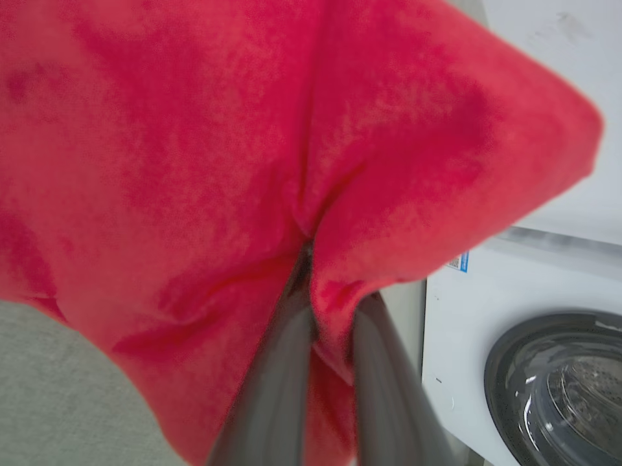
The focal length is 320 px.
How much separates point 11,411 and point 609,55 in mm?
632

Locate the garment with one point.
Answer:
[172, 161]

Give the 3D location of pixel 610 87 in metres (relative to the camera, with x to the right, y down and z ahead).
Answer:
(0.409, -0.199, 0.395)

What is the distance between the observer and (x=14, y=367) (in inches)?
4.97

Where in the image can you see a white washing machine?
(593, 376)

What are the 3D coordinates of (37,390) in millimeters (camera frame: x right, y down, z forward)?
(-115, 66, 133)

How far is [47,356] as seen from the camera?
132mm

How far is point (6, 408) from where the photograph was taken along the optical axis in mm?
128

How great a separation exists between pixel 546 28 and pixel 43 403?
1.952 feet

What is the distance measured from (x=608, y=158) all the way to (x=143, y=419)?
694mm

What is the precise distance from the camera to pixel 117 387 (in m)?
0.15

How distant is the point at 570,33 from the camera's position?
37.2 cm

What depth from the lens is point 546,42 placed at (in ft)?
1.30

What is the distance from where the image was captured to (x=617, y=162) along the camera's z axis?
0.48 meters

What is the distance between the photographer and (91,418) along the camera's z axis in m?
0.15
